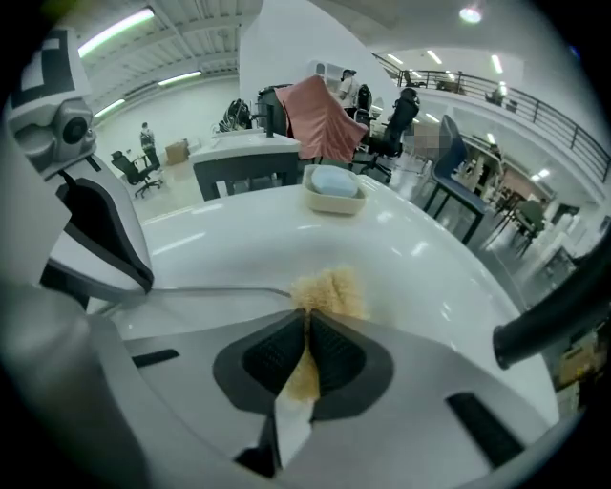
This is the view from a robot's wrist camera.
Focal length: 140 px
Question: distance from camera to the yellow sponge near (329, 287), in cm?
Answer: 11.7 centimetres

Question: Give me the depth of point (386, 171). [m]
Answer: 1.653 metres

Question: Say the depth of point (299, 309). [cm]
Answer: 10.6 centimetres

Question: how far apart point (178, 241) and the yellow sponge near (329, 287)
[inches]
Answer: 6.2 inches

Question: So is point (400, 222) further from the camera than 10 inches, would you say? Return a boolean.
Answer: false

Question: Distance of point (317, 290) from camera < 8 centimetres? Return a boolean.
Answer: false

